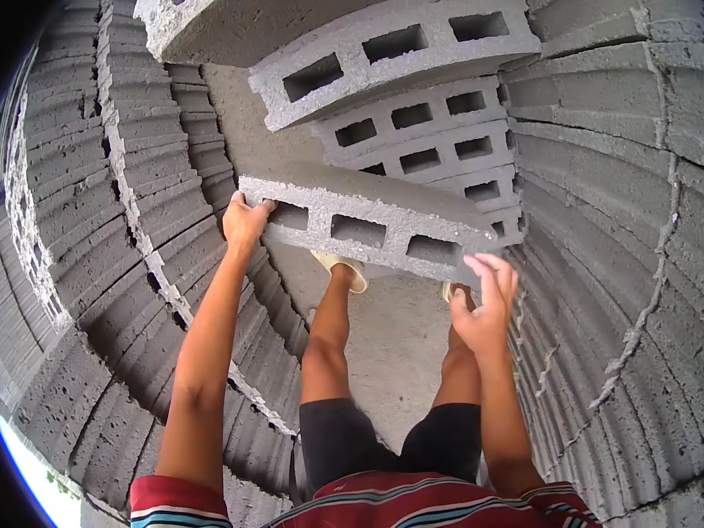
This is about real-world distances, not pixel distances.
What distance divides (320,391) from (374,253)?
0.293 metres

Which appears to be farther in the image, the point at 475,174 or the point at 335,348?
the point at 335,348

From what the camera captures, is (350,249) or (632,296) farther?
(350,249)

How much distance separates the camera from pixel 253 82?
29.9 cm

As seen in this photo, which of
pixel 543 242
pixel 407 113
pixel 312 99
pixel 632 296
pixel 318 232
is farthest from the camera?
pixel 407 113

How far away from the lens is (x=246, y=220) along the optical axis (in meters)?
0.360

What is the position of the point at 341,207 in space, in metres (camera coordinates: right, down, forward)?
(-0.015, -0.079, 0.372)

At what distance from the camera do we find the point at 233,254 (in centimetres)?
33.7

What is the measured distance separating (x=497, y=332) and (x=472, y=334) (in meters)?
0.030

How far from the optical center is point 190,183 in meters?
0.508

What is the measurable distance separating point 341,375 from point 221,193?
559 mm

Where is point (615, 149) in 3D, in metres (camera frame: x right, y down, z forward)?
(0.259, -0.120, 0.154)

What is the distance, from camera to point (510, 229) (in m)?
0.550

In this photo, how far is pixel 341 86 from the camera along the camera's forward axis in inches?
11.51

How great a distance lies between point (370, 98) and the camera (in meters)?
0.468

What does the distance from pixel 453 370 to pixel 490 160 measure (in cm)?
44.5

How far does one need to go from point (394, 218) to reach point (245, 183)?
9.35 inches

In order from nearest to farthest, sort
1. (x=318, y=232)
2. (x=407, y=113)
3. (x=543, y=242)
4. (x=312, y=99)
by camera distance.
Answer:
(x=312, y=99) < (x=318, y=232) < (x=543, y=242) < (x=407, y=113)

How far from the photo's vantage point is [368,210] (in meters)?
0.367

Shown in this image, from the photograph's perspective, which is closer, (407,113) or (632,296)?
(632,296)

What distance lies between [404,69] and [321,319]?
541 mm

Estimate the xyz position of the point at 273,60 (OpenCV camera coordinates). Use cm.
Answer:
(-11.6, -27.5, 28.1)

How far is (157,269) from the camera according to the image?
41.0cm
